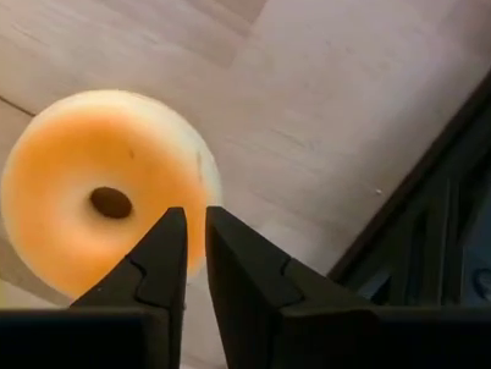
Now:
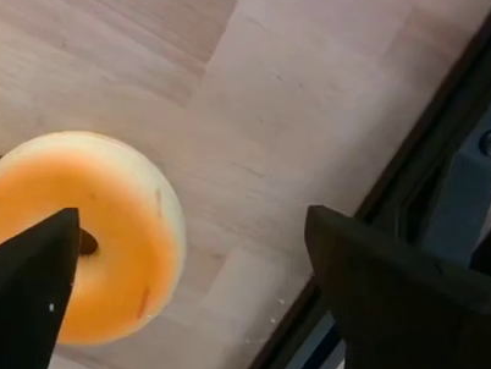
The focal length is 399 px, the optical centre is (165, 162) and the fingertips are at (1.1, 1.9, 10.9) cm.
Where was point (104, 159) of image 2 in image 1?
[144, 118]
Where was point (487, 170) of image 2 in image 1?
out of view
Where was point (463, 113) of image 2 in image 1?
out of view
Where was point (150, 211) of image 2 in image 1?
[191, 175]
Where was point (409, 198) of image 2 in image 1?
[461, 173]
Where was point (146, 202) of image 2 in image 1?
[187, 165]
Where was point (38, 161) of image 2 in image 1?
[76, 118]
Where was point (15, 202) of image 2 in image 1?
[52, 160]
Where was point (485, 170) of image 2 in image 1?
out of view
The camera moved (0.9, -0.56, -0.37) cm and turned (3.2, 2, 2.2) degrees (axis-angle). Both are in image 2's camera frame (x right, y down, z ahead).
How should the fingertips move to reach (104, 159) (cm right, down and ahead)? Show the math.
Same point in image 1: (144, 118)
Lens distortion: small
With the camera's turn undone = (144, 118) rotated by (-3.2, -2, -2.2) degrees = (129, 141)
Shift in x = 129 - 104 = 25 px
Pixels from centre = 129 - 165 = -36 px
Depth = (focal length * move right - pixels from centre * move ahead) / shift = (399 * 0.9 - (-36) * (-0.37)) / 25 = (359.1 - 13.32) / 25 = 345.78 / 25 = 13.8 cm
Right of the camera = (x - centre x) * depth / focal length = (104 - 165) * 13.8 / 399 = -2.1 cm
Down from the camera = (y - centre y) * depth / focal length = (159 - 162) * 13.8 / 399 = -0.1 cm
Offset = (right, down, depth) - fingertips = (-2.1, -0.1, 13.8) - (1.1, 1.9, 10.9) = (-3.2, -2.0, 2.9) cm
Between the fingers? no
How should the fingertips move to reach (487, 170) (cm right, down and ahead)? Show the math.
Same point in image 1: out of view, so can't triangulate
Depth: about 12.7 cm
Right of the camera: about 10.4 cm
Down from the camera: about 0.2 cm
Offset = (right, down, depth) - fingertips = (10.4, 0.2, 12.7) - (1.1, 1.9, 10.9) = (9.3, -1.7, 1.8) cm
Between the fingers? no
